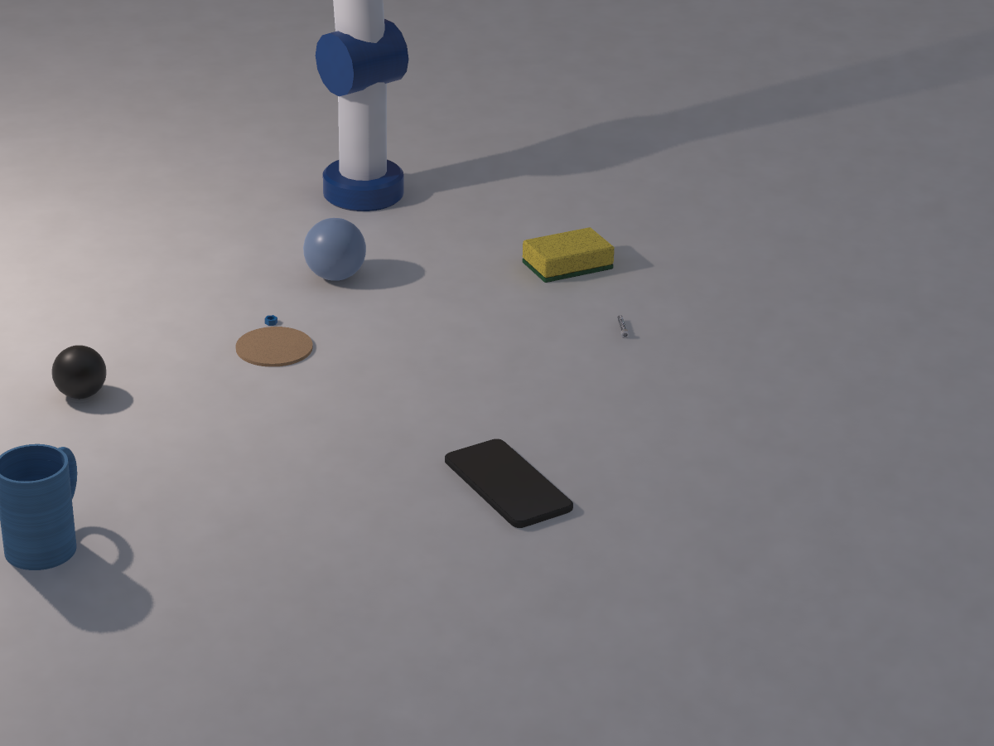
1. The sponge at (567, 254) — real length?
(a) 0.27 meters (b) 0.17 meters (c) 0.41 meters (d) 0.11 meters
d
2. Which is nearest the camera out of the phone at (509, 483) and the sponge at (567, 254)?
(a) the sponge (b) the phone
b
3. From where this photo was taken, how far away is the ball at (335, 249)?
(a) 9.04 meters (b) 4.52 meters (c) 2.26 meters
c
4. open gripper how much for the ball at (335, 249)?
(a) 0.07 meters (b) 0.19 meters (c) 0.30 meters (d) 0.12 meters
a
